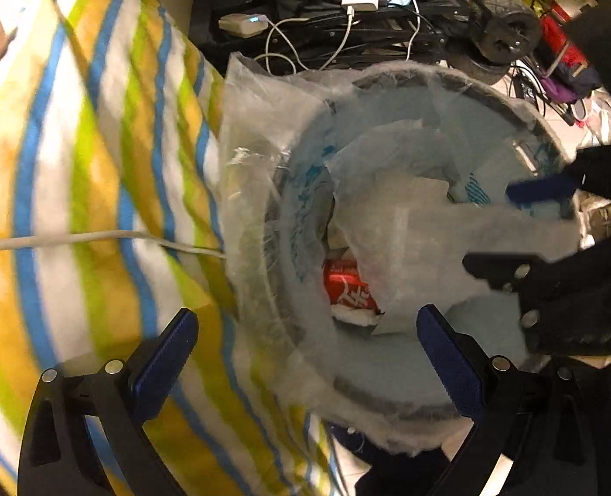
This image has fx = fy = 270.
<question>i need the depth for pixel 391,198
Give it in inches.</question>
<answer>10.9</answer>
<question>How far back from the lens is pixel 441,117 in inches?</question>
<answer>7.1</answer>
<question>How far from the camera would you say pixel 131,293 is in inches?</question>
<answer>4.0</answer>
